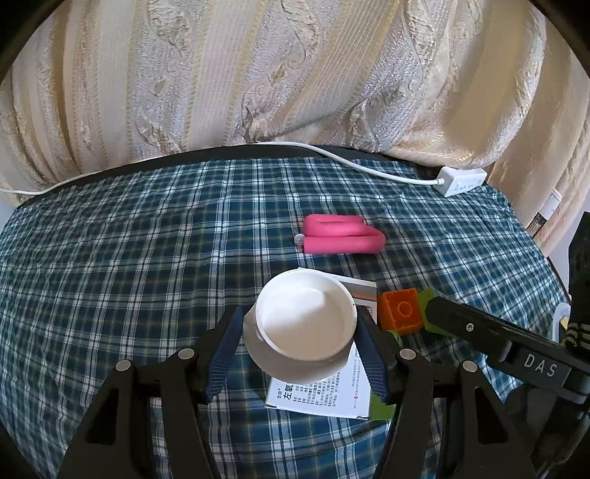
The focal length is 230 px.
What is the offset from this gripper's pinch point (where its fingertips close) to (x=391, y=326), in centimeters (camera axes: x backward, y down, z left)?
(-1.1, 1.9, -6.7)

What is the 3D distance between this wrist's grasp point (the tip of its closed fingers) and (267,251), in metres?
0.081

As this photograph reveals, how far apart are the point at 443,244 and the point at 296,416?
238 mm

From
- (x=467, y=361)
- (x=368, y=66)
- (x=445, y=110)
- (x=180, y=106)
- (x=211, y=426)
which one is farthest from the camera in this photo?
(x=445, y=110)

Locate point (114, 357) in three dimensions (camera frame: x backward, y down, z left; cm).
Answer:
(-11.8, 8.3, 14.0)

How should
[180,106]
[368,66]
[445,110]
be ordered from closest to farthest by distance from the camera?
1. [368,66]
2. [180,106]
3. [445,110]

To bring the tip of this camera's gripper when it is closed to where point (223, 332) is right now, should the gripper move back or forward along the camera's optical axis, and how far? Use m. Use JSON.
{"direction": "back", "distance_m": 0.040}

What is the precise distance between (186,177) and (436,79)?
15.39 inches

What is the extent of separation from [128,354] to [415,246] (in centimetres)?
28.9

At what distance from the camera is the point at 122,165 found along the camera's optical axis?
0.292m

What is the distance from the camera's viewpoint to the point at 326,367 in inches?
3.92

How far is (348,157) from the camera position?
332 millimetres

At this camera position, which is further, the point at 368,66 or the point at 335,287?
the point at 368,66

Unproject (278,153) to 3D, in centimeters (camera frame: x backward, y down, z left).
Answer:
(-32.1, -14.5, 2.7)

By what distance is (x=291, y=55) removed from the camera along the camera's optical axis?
8.49 inches

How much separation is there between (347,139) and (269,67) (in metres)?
0.165

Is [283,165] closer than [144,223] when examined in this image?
No

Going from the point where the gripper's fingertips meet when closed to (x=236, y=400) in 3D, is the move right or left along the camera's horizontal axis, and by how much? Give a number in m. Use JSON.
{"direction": "left", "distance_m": 0.037}

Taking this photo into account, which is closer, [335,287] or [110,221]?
[335,287]

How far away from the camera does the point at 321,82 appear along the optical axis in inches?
9.39

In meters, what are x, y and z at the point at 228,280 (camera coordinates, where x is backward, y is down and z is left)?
(-0.177, 0.025, 0.054)

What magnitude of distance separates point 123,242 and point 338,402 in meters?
0.242

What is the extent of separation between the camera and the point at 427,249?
0.224 metres

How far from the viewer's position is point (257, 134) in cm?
31.5

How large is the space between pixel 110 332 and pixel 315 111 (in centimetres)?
35.1

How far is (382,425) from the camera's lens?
0.110 metres

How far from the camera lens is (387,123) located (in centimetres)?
26.7
